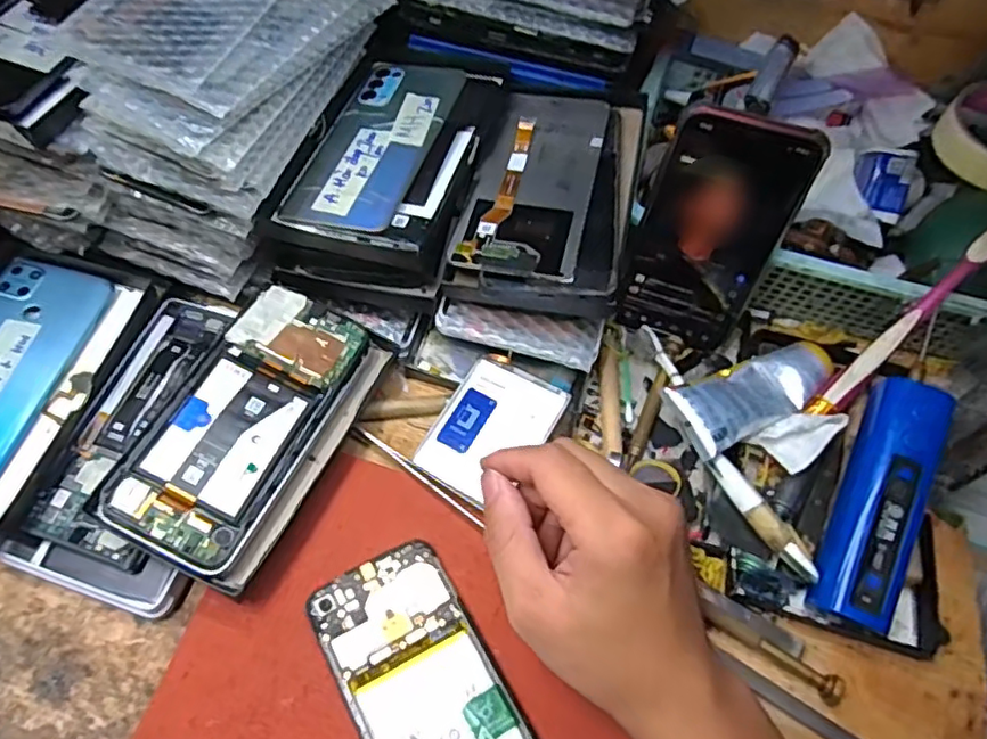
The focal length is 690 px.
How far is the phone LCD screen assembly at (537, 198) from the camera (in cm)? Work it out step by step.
Edges: (552, 94), (508, 276)
True size across the view ≈ 11.4 cm
Size in the image = sqrt((552 - 508)^2 + (276 - 94)^2) = 187 px
Depth = focal length * true size / size in the image = 690 * 11.4 / 187 = 42.1 cm
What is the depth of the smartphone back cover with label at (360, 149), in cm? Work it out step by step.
Edges: (274, 219), (470, 78)
True size across the view ≈ 15.2 cm
Size in the image = sqrt((470 - 274)^2 + (219 - 78)^2) = 241 px
Depth = focal length * true size / size in the image = 690 * 15.2 / 241 = 43.5 cm
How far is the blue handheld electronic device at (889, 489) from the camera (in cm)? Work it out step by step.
Edges: (921, 382), (842, 620)
True size across the view ≈ 13.2 cm
Size in the image = sqrt((921 - 842)^2 + (620 - 382)^2) = 251 px
Depth = focal length * true size / size in the image = 690 * 13.2 / 251 = 36.3 cm
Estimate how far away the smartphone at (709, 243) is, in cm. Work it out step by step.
Edges: (781, 121), (686, 347)
True size across the view ≈ 14.5 cm
Size in the image = sqrt((781 - 686)^2 + (347 - 121)^2) = 245 px
Depth = focal length * true size / size in the image = 690 * 14.5 / 245 = 40.8 cm
